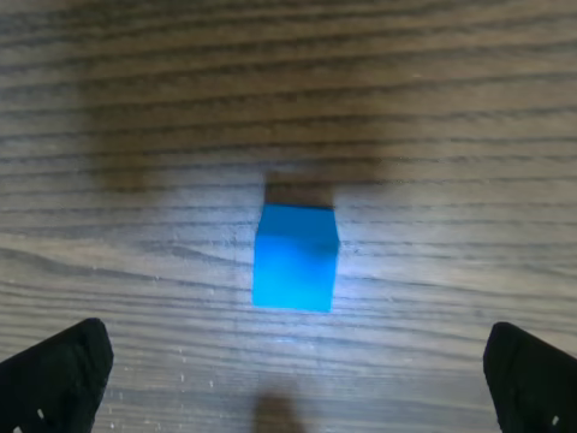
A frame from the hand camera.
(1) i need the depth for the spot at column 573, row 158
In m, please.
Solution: Around 0.141 meters.
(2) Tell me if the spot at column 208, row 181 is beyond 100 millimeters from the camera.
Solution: Yes.
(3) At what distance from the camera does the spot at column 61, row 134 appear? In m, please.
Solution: Roughly 0.143 meters.
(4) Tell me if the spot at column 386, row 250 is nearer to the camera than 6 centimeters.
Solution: No.
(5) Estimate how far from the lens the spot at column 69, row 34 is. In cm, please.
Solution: Maybe 12.9 centimeters.
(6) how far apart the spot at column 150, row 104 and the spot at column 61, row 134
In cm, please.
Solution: That's roughly 3.6 centimeters.
